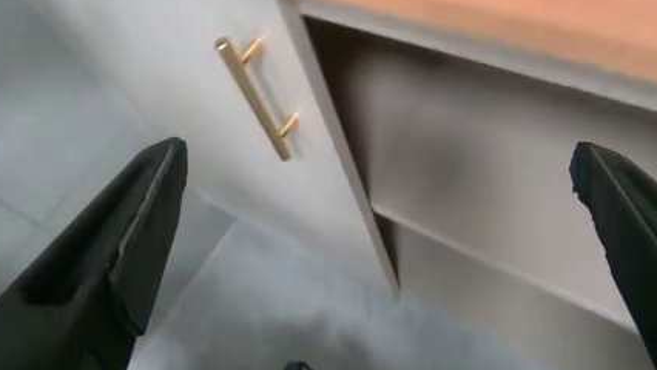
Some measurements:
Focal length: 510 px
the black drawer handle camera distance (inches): no black drawer handle in view
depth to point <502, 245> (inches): 21.0
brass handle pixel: <256, 100>
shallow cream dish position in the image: no shallow cream dish visible
